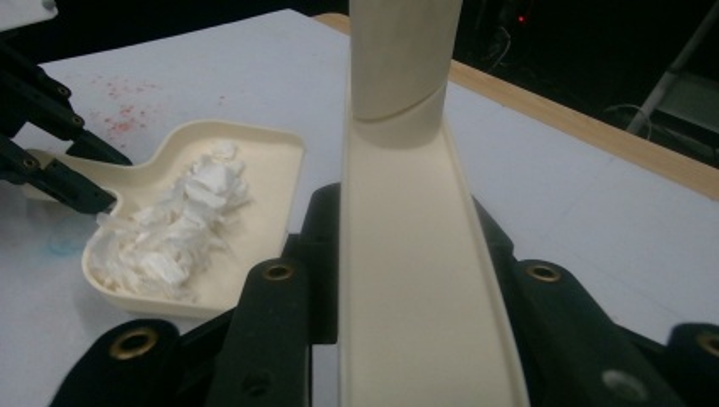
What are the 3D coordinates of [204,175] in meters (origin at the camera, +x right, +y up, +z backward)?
(-0.111, 0.020, -0.265)

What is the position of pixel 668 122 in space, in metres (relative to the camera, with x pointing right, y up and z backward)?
(1.138, 0.295, -1.342)

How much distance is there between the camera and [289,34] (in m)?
0.513

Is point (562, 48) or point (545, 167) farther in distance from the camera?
point (562, 48)

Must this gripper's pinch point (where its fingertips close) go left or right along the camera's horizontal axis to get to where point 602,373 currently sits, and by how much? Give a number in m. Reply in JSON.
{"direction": "right", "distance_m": 0.024}

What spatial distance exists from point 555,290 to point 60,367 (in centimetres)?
23.2

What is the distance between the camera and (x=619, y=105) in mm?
1438

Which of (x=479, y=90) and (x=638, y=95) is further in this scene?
(x=638, y=95)

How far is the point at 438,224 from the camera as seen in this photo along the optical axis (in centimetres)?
8.3

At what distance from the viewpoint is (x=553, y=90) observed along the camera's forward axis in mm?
1663

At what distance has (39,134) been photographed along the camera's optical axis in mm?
319

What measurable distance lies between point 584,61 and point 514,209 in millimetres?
1570

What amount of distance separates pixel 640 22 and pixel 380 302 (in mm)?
1708

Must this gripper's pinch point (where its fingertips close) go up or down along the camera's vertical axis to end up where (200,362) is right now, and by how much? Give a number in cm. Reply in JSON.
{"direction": "down", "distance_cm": 2.2}

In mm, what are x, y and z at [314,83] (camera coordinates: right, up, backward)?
(-50, 135, -416)

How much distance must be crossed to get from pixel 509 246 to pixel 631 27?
168.8 cm

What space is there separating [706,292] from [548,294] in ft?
0.875

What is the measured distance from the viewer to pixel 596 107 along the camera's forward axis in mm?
1521

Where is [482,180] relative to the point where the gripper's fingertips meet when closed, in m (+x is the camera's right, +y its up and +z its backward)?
(0.096, 0.026, -0.199)

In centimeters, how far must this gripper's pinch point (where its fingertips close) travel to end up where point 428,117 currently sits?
3.4

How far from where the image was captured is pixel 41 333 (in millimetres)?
197

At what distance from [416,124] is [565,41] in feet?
5.923

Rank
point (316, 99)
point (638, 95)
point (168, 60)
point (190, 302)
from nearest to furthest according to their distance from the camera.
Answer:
point (190, 302) → point (316, 99) → point (168, 60) → point (638, 95)

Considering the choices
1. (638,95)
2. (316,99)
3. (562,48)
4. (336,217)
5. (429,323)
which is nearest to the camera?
(429,323)

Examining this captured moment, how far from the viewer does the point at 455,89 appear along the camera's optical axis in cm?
42.5

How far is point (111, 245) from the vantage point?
21.2cm
